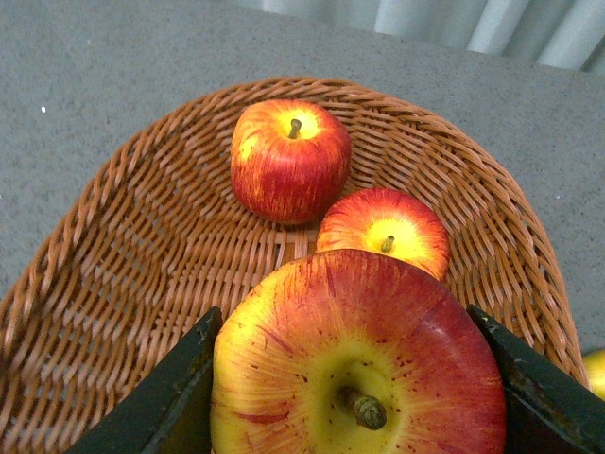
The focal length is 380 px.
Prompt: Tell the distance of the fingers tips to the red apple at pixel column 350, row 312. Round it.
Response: 3 centimeters

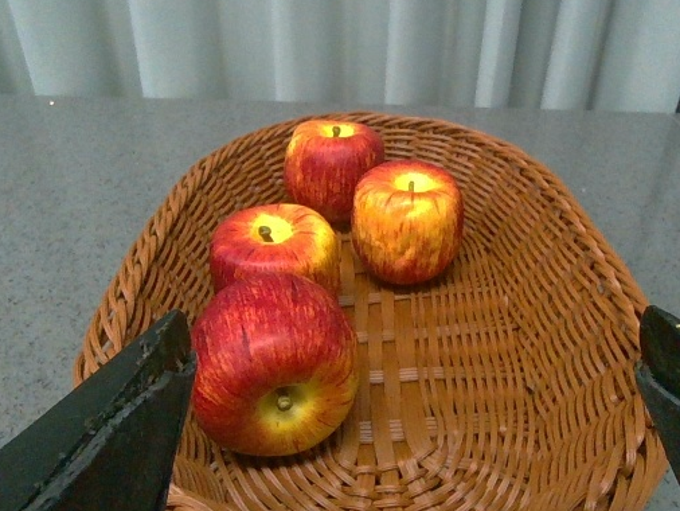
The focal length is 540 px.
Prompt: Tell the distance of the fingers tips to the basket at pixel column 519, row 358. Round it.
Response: 20 centimeters

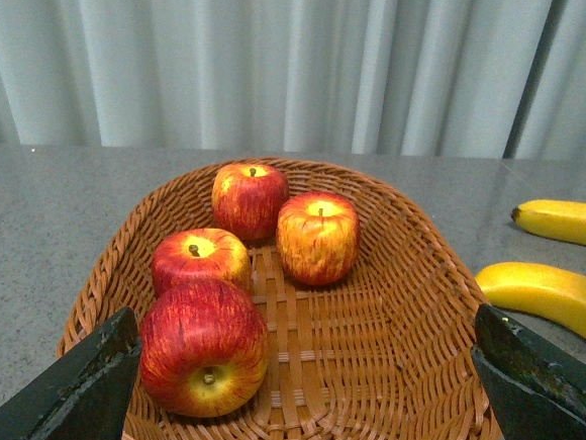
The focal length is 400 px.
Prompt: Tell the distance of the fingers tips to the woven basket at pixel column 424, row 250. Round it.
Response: 22 centimeters

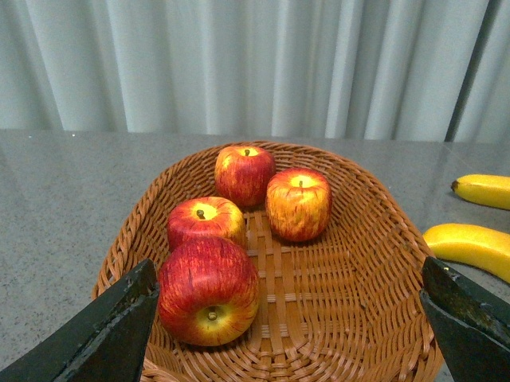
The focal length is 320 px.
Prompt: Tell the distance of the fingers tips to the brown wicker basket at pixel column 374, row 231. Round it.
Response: 22 centimeters

